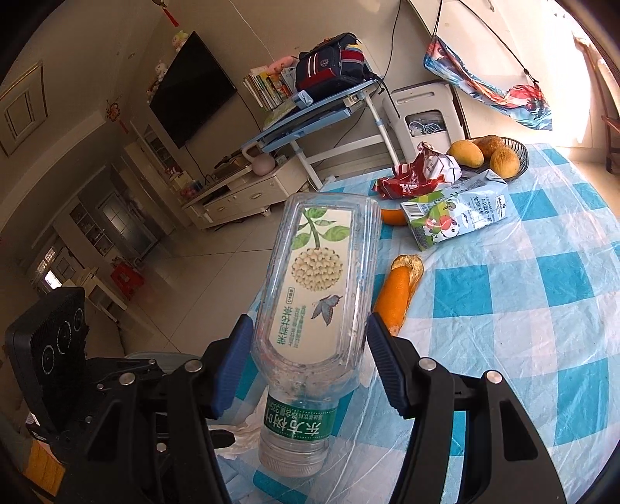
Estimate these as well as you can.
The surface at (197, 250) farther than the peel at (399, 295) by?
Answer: Something like 206.3 cm.
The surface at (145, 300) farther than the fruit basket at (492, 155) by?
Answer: Something like 195.8 cm.
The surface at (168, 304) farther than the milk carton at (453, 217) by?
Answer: Something like 149.7 cm.
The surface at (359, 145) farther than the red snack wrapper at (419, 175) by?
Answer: Something like 93.8 cm.
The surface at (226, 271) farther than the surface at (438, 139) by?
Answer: Something like 55.4 cm.
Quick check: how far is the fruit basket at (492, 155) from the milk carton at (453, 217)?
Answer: Estimated: 15.4 cm.
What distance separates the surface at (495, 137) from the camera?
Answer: 24.7 cm.
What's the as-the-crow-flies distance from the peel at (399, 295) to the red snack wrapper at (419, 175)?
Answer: About 19.4 cm.
